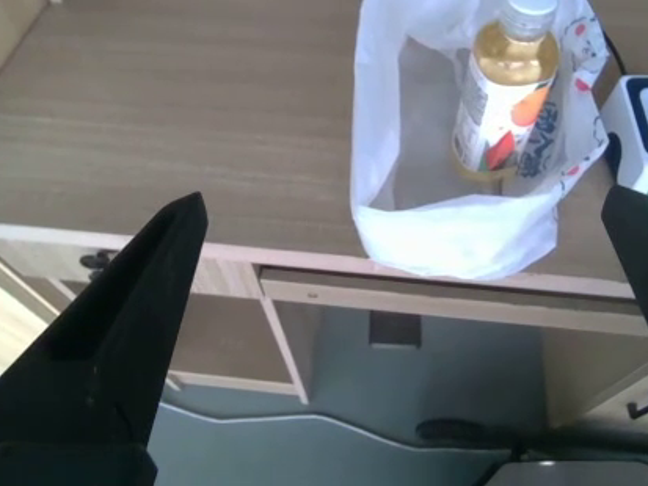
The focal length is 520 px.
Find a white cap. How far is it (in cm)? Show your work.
Pixel: (527, 8)
Edges: (503, 2), (552, 19)
Apparent size = √((552 - 503)² + (19 - 2)²) = 52 px
True size ≈ 3.5 cm
Depth = focal length · true size / apparent size = 520 · 3.5 / 52 = 35.0 cm
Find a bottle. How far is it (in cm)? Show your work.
Pixel: (516, 54)
Edges: (468, 70), (545, 95)
Apparent size = √((545 - 468)² + (95 - 70)²) = 81 px
True size ≈ 6.4 cm
Depth = focal length · true size / apparent size = 520 · 6.4 / 81 = 41.1 cm
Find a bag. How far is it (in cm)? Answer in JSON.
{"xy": [440, 229], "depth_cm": 36.0}
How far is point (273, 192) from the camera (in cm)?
47.3
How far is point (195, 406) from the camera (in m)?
1.042
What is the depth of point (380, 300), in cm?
54.5
